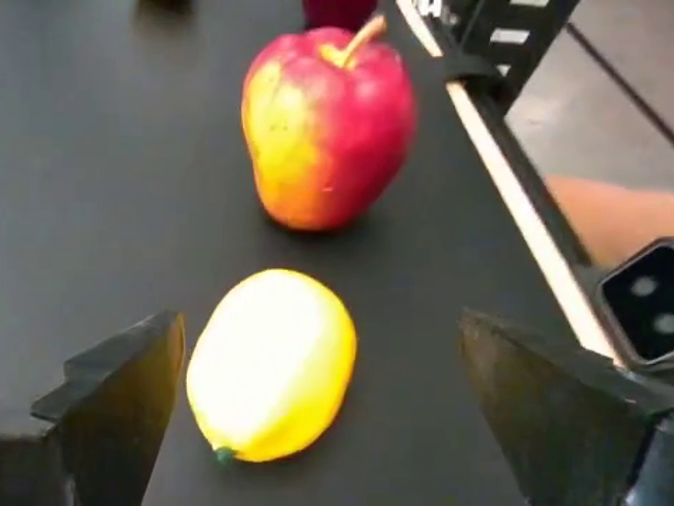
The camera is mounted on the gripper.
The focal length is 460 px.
Judging by the photo, is the lemon left of the gripper fingertips or right of them?
[A] left
[B] right
=> [A]
Would the apple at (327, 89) be too far away for the gripper fingertips to reach if they can move at most 5 cm in a straight line?
[A] Yes
[B] No
=> [A]
Which direction in the image, down or up, should the lemon be moved toward the apple?
[A] down
[B] up
=> [B]
